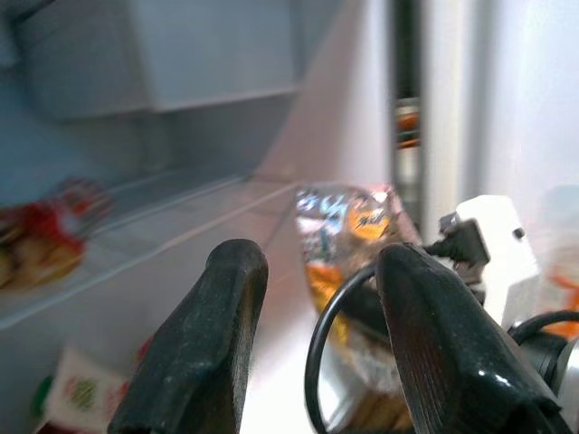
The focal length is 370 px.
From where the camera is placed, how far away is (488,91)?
31.7 cm

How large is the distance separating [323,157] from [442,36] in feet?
0.541

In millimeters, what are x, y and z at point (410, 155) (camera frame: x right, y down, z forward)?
(116, -59, 366)

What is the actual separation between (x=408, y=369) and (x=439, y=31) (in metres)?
0.329

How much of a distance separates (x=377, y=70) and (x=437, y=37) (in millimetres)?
58

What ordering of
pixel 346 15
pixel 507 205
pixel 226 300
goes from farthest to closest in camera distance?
1. pixel 346 15
2. pixel 507 205
3. pixel 226 300

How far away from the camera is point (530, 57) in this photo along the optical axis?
0.301 meters

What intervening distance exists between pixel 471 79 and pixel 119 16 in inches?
11.21

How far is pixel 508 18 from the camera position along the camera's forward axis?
0.973 feet

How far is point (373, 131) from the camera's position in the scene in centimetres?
37.9

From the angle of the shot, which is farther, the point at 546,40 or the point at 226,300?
the point at 546,40

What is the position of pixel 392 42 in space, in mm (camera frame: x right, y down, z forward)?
(92, -161, 343)

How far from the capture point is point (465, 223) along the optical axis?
0.653 feet

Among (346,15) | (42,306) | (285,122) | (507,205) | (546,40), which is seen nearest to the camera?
(507,205)

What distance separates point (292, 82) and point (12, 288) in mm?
308

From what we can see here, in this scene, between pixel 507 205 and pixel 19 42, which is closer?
pixel 507 205

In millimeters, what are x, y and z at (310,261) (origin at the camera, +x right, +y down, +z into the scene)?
(13, 34, 271)

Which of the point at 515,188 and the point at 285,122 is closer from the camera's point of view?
the point at 515,188

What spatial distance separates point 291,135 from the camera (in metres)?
0.432

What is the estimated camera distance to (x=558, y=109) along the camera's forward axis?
0.308 metres

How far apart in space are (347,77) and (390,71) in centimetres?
4.4

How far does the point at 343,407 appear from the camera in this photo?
34.8 cm

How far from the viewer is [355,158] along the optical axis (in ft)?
1.312
